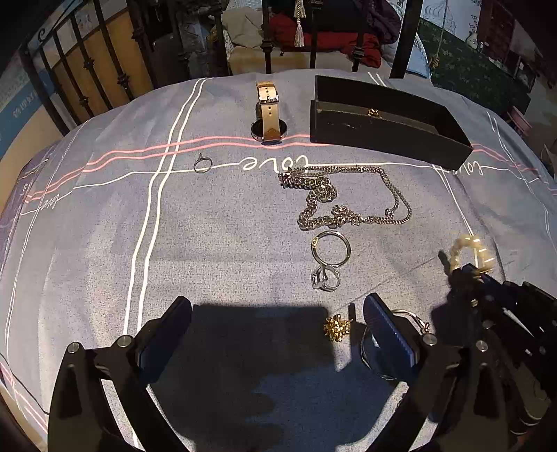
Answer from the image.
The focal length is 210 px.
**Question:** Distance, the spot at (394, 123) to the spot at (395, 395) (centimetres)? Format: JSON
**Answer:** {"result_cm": 22.9}

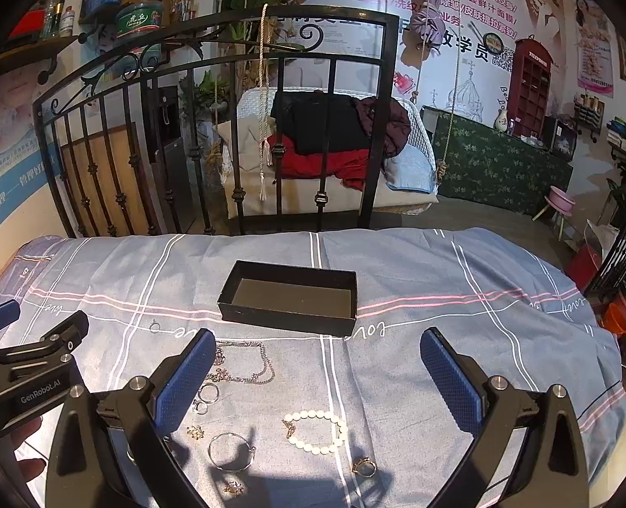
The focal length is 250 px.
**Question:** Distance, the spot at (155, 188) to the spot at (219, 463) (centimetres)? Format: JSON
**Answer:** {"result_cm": 119.7}

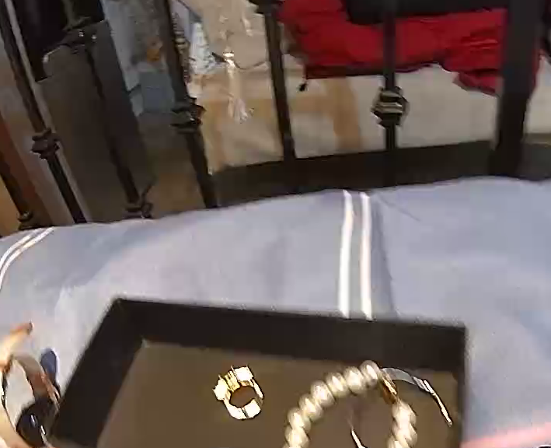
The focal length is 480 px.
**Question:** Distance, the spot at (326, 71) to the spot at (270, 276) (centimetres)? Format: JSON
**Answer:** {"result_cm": 75.3}

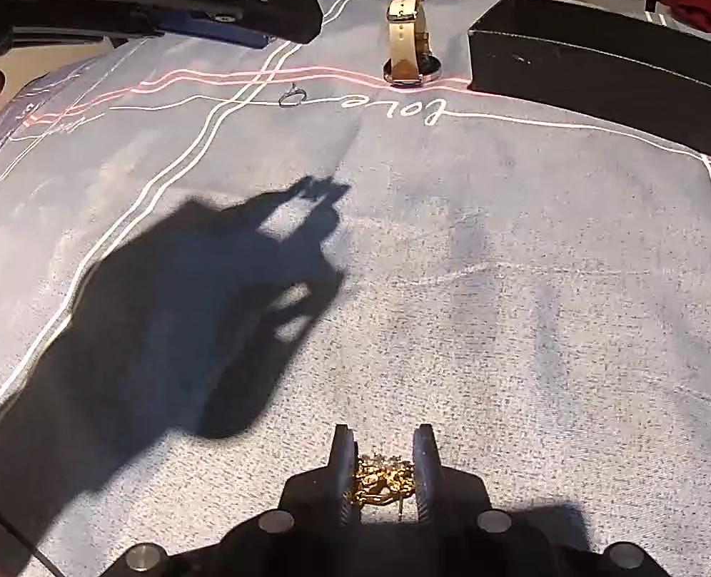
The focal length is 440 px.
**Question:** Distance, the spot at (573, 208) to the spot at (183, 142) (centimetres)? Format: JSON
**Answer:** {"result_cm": 23.6}

